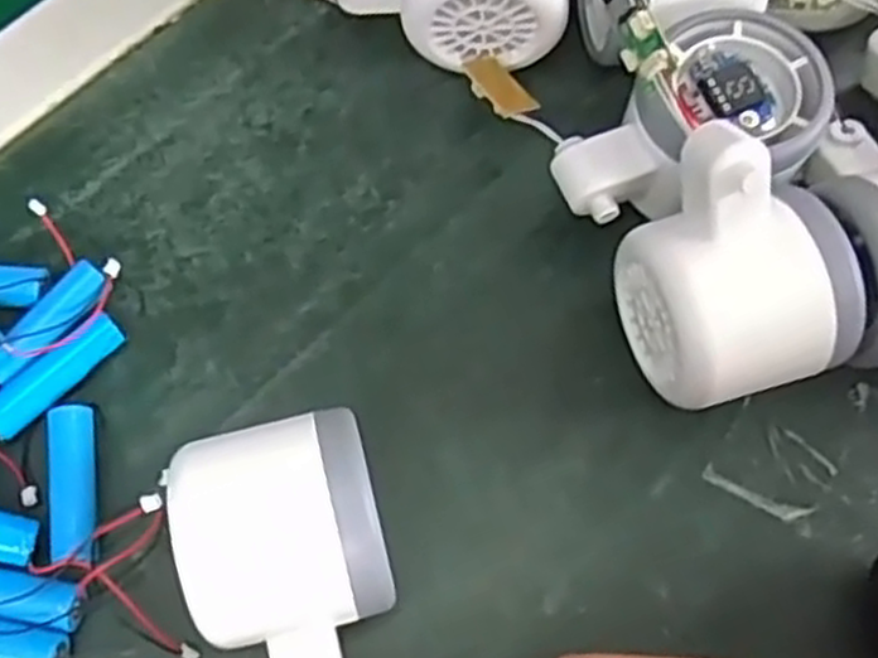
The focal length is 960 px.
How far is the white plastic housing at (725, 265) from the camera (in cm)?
28.9
